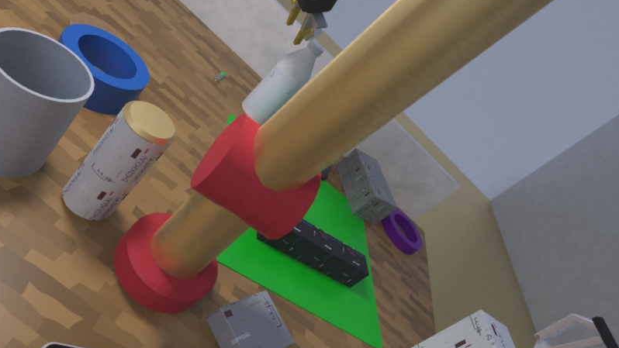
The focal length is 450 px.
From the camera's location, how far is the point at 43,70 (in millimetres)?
442

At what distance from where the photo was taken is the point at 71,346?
366 mm

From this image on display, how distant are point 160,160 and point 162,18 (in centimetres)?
38.2

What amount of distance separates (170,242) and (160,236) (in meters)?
0.019

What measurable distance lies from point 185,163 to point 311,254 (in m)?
0.225

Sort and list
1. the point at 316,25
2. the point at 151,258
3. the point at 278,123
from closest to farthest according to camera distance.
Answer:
the point at 278,123, the point at 151,258, the point at 316,25

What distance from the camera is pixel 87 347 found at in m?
0.381

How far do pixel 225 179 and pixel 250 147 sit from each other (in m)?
0.033

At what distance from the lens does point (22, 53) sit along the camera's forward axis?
422 millimetres

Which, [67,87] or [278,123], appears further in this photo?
[67,87]

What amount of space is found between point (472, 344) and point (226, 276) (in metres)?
0.341

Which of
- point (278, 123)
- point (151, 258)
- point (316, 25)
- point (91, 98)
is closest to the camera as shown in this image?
point (278, 123)

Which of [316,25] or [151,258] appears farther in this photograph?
[316,25]

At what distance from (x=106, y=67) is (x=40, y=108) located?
0.878 ft

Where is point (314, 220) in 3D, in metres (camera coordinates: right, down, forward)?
(0.009, 0.081, 0.775)

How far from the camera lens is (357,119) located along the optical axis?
31.7 centimetres

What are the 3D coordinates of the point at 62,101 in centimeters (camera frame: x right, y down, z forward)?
(-21.1, -6.2, 38.3)

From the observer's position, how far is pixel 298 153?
0.345 m

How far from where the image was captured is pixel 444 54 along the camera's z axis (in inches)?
10.86

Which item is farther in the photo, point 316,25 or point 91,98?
point 316,25

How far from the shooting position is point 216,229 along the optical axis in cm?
40.8

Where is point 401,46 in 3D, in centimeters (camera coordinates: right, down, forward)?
(5.8, -8.0, 28.0)

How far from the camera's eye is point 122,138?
399 mm
